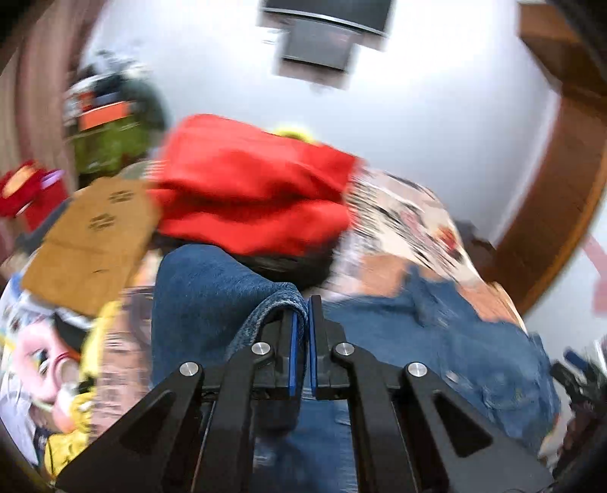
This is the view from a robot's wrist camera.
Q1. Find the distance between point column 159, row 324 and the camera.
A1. 0.119 m

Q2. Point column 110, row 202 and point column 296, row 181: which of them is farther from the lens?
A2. point column 110, row 202

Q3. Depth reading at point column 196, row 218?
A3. 0.196 m

